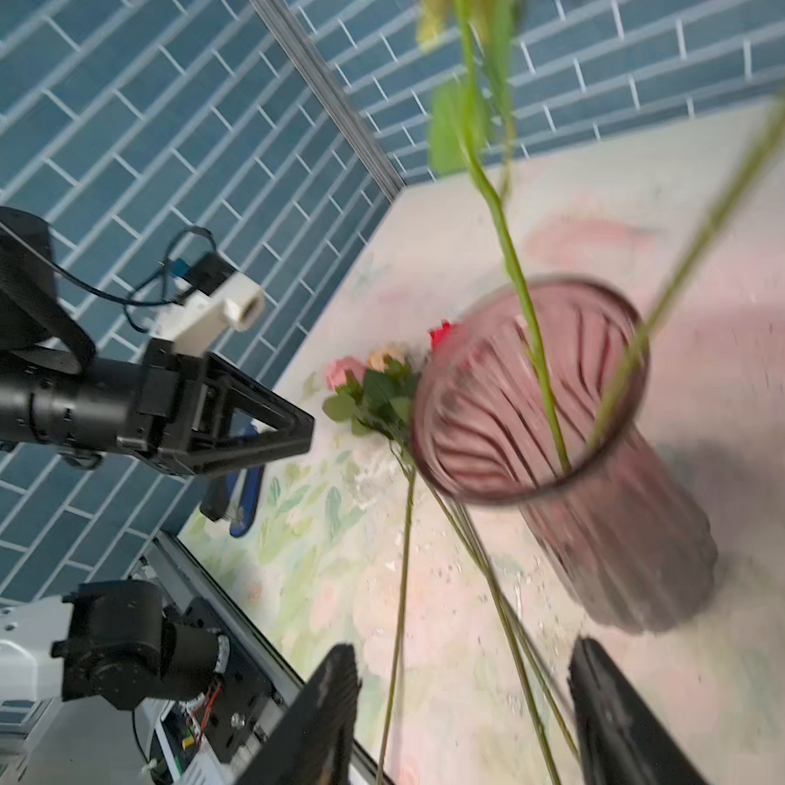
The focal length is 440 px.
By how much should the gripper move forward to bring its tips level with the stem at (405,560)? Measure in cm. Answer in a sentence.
Along the tool axis, the stem at (405,560) sits beyond the tool tip by 25.5 cm.
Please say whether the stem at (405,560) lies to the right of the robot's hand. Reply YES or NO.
NO
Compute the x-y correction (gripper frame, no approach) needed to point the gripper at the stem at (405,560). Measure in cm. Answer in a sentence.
Aligning the claw with the stem at (405,560) in the end effector's frame takes 4.6 cm to the left and 22.2 cm down.
